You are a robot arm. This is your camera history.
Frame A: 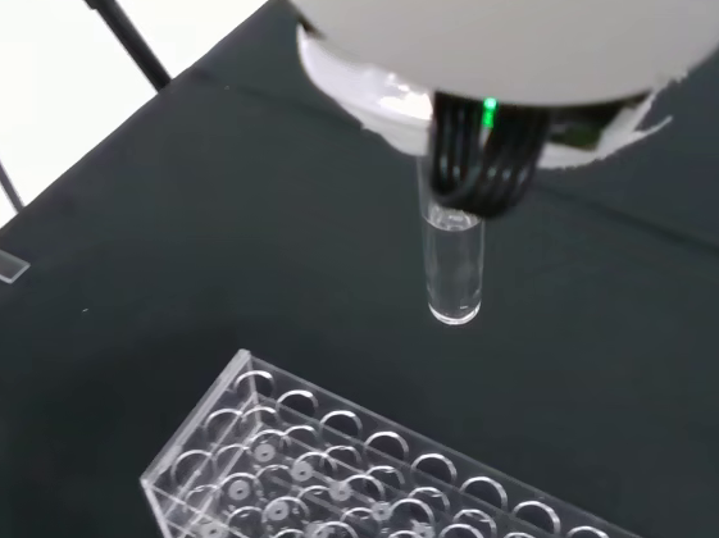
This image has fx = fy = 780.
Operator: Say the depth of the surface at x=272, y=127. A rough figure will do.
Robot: 25 in
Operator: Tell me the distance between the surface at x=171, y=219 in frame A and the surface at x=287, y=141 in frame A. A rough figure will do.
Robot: 5 in
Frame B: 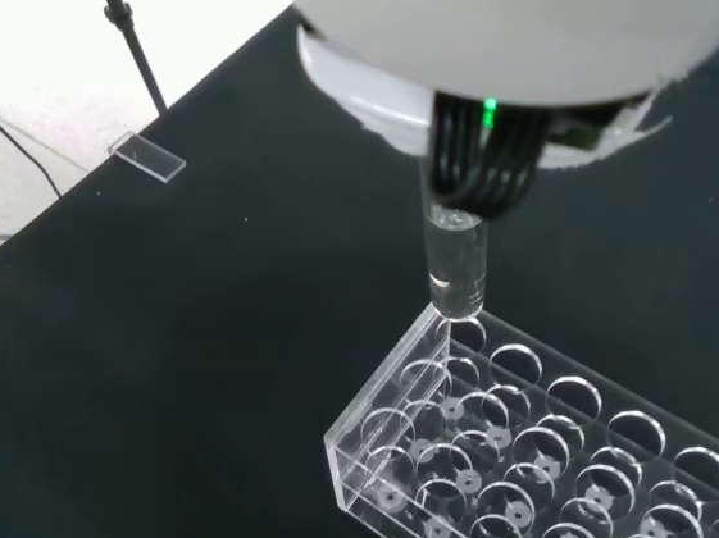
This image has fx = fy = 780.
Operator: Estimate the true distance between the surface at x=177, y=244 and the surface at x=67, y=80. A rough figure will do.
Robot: 55 in
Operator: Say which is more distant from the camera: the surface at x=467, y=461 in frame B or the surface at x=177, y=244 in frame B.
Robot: The surface at x=177, y=244 in frame B
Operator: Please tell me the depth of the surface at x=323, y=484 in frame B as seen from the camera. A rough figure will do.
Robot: 13 in
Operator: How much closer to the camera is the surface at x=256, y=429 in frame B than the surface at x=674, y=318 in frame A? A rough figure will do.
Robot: 6 in
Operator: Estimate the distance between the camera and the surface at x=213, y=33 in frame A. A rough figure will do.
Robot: 69 in
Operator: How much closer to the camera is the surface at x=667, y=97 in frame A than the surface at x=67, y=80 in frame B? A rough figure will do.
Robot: 39 in
